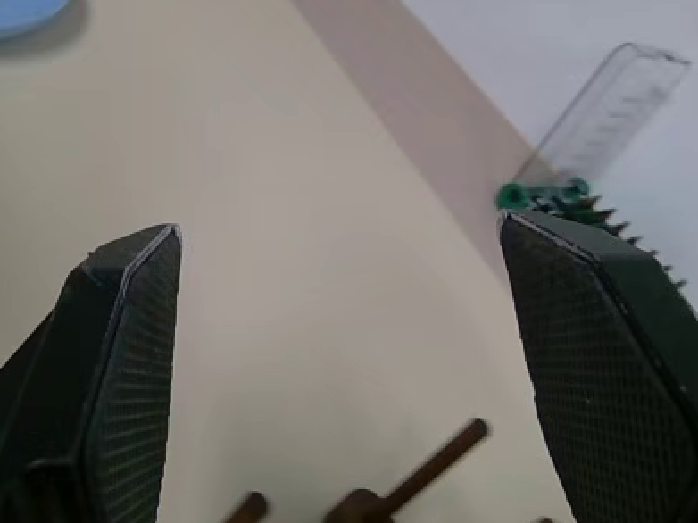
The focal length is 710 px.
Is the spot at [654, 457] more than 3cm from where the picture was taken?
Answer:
Yes.
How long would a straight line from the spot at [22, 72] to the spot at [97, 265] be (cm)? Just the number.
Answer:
39.4
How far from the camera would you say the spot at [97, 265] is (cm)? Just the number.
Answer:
7.7
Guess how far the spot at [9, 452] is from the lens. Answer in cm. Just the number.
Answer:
5.9
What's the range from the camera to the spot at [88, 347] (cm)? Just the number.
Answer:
6.7
